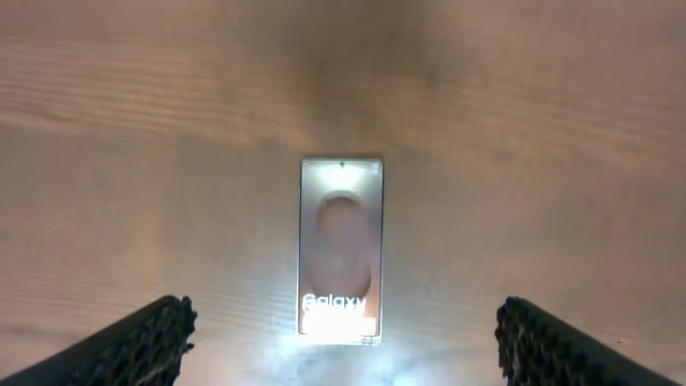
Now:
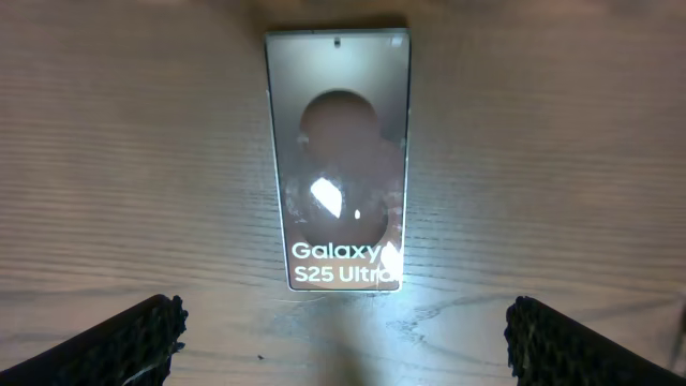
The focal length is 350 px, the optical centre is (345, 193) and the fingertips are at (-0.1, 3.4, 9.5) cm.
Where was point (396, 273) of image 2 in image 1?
[376, 322]
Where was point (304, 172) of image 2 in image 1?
[316, 244]
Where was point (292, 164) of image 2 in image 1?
[309, 240]
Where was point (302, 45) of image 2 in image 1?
[322, 166]
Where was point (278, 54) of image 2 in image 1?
[307, 170]
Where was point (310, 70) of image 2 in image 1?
[325, 181]
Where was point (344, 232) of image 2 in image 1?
[341, 287]
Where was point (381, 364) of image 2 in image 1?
out of view
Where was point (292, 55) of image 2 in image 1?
[315, 171]
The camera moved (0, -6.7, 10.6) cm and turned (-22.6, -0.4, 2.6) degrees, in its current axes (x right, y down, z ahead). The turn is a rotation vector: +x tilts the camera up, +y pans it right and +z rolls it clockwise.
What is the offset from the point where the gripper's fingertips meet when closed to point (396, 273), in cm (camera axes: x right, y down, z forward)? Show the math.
Match in image 1: (376, 322)
Lens distortion: small
Without the rotation = (376, 322) rotated by (22.6, 0.4, -2.6) degrees = (379, 177)
Shift in y = 177 - 273 = -96 px
Pixels from centre = 177 - 193 = -16 px
Depth = (focal length * move down - pixels from centre * move ahead) / shift = (350 * (-6.7) - (-16) * 10.6) / (-96) = (-2345 - (-169.6)) / (-96) = -2175.4 / (-96) = 22.7 cm
Right of the camera = (x - centre x) * depth / focal length = (396 - 345) * 22.7 / 350 = 3.3 cm
Down from the camera = (y - centre y) * depth / focal length = (273 - 193) * 22.7 / 350 = 5.2 cm
Offset = (right, down, depth) - fingertips = (3.3, 5.2, 22.7) - (-0.1, 3.4, 9.5) = (3.4, 1.8, 13.2) cm
Between the fingers? no
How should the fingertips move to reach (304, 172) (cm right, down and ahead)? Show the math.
Match in image 1: (316, 244)
Lens distortion: small
Without the rotation = (316, 244) rotated by (22.6, 0.4, -2.6) degrees = (317, 105)
Shift in y = 105 - 172 = -67 px
Pixels from centre = 105 - 193 = -88 px
Depth = (focal length * move down - pixels from centre * move ahead) / shift = (350 * (-6.7) - (-88) * 10.6) / (-67) = (-2345 - (-932.8)) / (-67) = -1412.2 / (-67) = 21.1 cm
Right of the camera = (x - centre x) * depth / focal length = (304 - 345) * 21.1 / 350 = -2.5 cm
Down from the camera = (y - centre y) * depth / focal length = (172 - 193) * 21.1 / 350 = -1.3 cm
Offset = (right, down, depth) - fingertips = (-2.5, -1.3, 21.1) - (-0.1, 3.4, 9.5) = (-2.4, -4.7, 11.6) cm
Between the fingers? no
